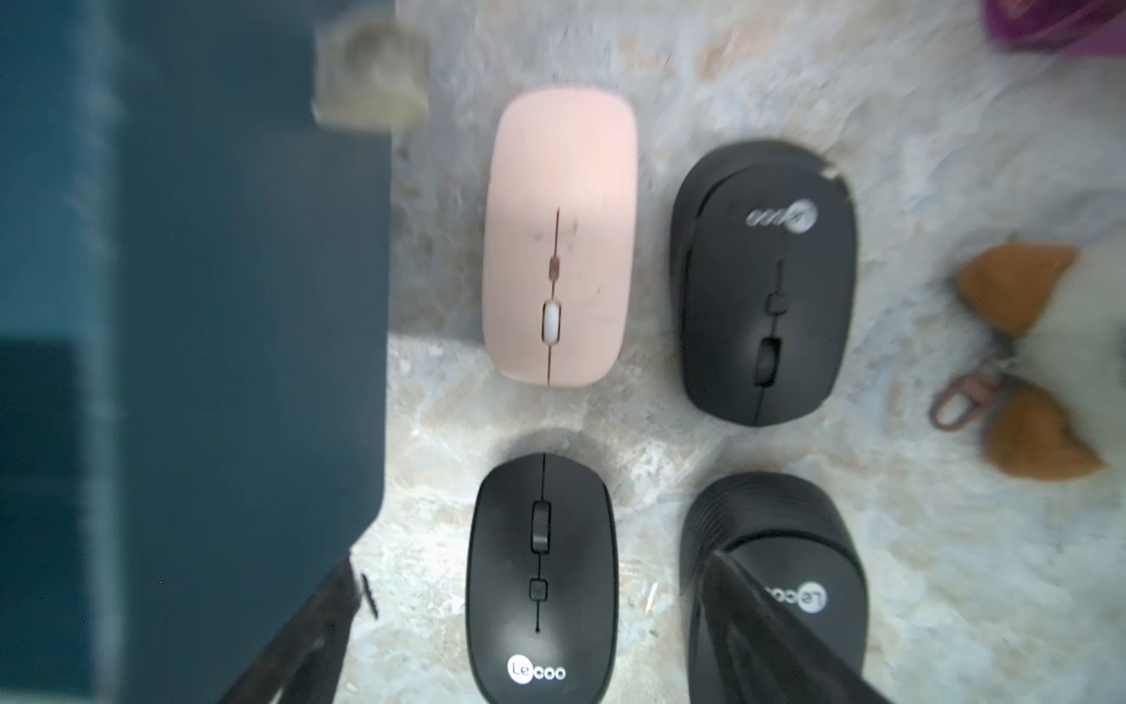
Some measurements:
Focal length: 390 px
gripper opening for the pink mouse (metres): 0.06
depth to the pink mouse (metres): 0.14
